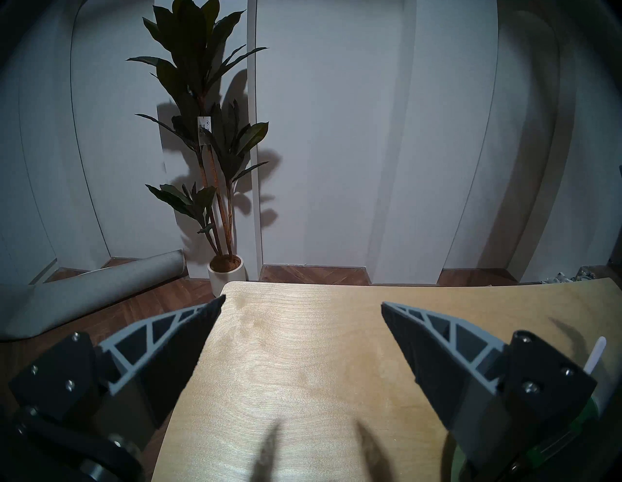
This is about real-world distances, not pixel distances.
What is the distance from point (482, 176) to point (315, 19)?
4.644 ft

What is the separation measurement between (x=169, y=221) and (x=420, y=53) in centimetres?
182.8

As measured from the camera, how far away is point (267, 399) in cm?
28.1

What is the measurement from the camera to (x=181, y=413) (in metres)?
0.254

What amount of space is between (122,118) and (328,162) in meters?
1.323

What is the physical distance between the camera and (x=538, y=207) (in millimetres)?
1480

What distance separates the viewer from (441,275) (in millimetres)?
1755

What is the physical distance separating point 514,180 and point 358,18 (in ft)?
4.876

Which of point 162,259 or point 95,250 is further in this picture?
point 95,250

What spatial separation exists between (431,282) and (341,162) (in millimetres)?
1069

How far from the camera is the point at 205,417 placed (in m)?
0.254

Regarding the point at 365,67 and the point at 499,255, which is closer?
the point at 365,67

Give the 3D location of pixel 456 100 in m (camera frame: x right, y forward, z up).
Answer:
(0.789, 1.093, 0.725)

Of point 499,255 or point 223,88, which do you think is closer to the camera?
point 223,88

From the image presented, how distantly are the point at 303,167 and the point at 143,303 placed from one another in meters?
1.321

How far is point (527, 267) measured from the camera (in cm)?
157.7

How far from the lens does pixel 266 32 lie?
3.613 feet

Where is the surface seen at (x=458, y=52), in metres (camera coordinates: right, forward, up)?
(0.772, 0.972, 0.944)

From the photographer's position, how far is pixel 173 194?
1.104 meters

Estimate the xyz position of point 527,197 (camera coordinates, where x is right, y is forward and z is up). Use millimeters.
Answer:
(1675, 1517, 316)

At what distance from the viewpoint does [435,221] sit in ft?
4.674

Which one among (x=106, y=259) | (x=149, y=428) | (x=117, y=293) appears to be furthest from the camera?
(x=106, y=259)

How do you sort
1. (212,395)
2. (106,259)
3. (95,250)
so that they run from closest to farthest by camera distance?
(212,395) < (95,250) < (106,259)
